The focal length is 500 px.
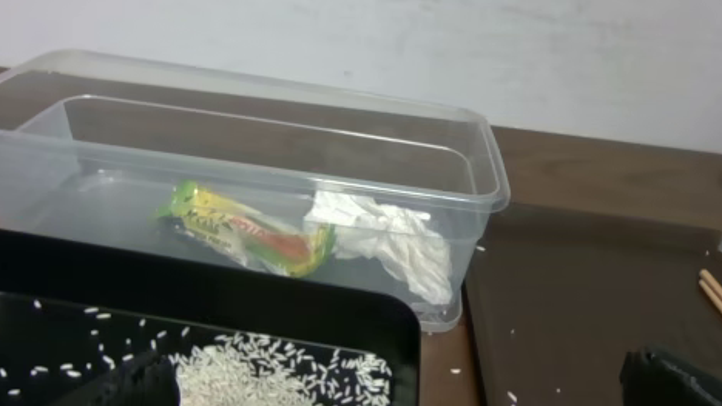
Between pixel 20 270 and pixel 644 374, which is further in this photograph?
pixel 20 270

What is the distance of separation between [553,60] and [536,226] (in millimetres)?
249

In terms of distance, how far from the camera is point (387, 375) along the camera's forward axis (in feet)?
0.952

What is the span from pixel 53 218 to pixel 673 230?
1.633ft

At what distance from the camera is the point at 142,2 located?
551mm

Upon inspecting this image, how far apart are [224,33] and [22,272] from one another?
0.351m

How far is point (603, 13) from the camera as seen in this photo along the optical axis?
0.551 metres

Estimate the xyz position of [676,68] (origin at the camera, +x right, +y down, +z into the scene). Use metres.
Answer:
(0.389, -0.165, 0.585)

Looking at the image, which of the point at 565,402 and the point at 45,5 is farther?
the point at 45,5

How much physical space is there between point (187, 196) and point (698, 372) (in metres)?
0.262

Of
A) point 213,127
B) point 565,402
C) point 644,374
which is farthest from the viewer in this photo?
point 213,127

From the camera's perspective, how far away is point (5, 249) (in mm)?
301

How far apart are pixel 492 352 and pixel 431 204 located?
0.368 feet

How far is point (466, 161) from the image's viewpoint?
1.181 ft

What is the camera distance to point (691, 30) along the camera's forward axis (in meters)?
0.560

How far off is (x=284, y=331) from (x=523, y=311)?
16.9 centimetres

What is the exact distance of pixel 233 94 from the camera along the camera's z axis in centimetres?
39.1

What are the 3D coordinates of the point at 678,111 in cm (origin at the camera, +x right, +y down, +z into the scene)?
(41.1, -11.8, 61.6)

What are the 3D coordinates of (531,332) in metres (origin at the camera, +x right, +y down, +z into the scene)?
(0.117, 0.089, 0.336)

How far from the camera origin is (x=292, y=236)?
0.969 ft

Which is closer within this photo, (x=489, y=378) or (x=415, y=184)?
(x=489, y=378)

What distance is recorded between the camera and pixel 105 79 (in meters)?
0.389

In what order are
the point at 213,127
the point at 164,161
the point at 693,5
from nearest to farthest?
the point at 164,161, the point at 213,127, the point at 693,5
